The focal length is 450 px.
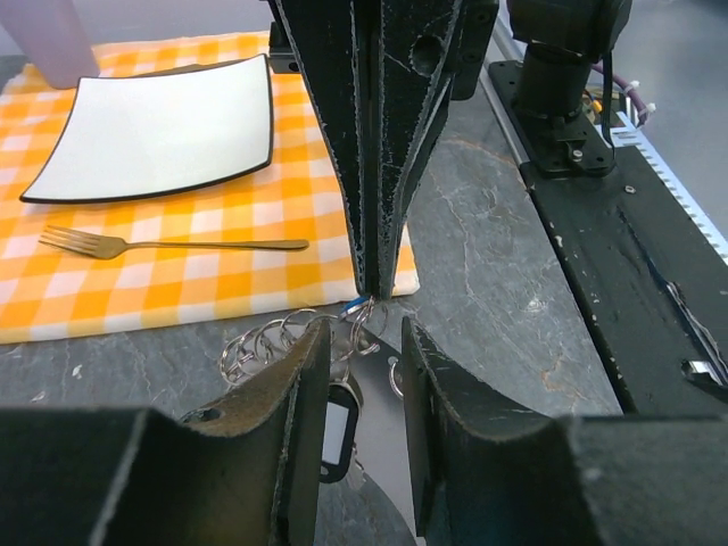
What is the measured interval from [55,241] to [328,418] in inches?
12.61

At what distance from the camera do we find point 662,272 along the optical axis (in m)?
0.33

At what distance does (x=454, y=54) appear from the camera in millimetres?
139

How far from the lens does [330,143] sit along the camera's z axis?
0.414ft

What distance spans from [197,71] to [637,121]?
48.3cm

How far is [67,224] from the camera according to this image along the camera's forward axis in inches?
14.92

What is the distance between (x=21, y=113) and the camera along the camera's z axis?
497 mm

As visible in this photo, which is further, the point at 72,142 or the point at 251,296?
the point at 72,142

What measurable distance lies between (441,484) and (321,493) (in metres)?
0.20

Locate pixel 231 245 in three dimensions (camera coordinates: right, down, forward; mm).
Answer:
(-111, -24, 356)

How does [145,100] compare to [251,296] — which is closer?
[251,296]

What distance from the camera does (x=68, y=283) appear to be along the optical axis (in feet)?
1.11

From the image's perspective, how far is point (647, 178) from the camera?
388mm

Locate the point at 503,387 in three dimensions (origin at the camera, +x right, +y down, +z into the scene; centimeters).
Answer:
(8.3, 7.1, 28.0)

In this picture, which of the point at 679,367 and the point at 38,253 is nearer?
the point at 679,367

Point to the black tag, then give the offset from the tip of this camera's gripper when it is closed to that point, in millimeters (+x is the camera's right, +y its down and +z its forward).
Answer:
(338, 427), offset (-11, 43, 31)

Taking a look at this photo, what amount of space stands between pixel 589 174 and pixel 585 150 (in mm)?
28

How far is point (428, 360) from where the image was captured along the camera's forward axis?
109 millimetres

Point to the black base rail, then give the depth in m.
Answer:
(637, 296), 0.314 m
